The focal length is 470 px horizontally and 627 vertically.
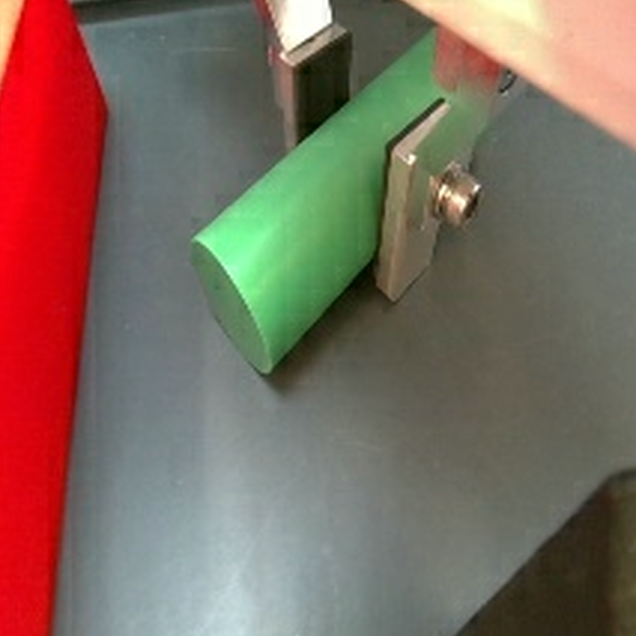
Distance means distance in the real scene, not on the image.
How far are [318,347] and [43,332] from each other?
0.071 m

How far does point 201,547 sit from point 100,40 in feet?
0.594

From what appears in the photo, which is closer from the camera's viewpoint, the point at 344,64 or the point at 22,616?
the point at 22,616

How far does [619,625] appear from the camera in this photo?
0.040 m

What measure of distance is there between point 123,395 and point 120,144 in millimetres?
83

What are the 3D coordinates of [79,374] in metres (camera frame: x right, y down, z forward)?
(-0.068, 0.012, 0.134)

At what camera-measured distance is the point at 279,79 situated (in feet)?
0.434

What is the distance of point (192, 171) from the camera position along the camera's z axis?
169 mm

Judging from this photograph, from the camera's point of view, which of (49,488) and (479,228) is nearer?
(49,488)

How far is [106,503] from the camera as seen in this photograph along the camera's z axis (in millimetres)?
117

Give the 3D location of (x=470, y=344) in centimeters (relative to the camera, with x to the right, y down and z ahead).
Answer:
(4.3, 0.6, 13.2)

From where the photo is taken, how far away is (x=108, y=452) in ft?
0.404

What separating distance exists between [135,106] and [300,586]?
0.501 ft

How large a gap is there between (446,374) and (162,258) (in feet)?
0.303

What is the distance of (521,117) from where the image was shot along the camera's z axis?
6.83 inches

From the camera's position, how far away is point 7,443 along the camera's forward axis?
0.322ft

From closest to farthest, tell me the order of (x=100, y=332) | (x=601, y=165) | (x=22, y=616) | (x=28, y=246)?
1. (x=22, y=616)
2. (x=28, y=246)
3. (x=100, y=332)
4. (x=601, y=165)

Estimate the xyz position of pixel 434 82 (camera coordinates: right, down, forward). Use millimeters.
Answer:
(34, -51, 135)

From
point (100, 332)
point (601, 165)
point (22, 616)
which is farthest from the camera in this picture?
point (601, 165)

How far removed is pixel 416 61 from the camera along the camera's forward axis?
140 millimetres

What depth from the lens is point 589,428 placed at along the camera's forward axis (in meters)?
0.119

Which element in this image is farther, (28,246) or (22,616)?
(28,246)
